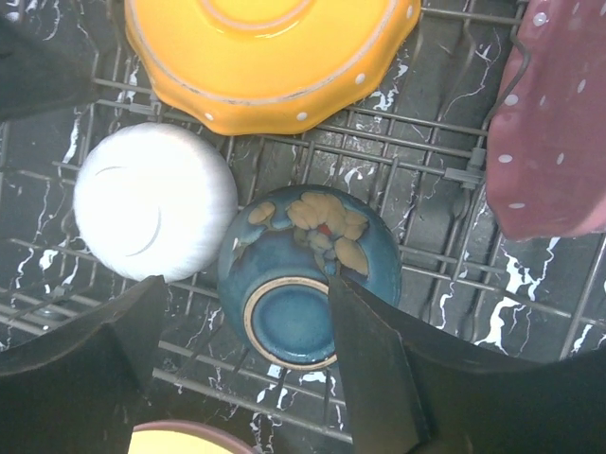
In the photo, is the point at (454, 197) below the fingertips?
no
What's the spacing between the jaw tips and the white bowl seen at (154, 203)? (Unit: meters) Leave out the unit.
0.117
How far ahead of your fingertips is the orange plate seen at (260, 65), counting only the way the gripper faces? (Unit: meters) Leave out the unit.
0.150
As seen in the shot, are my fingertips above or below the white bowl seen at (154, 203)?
below
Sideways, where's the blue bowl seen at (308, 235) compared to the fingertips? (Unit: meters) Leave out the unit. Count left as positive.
-0.033
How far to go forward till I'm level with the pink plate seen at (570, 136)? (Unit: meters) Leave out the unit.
0.072
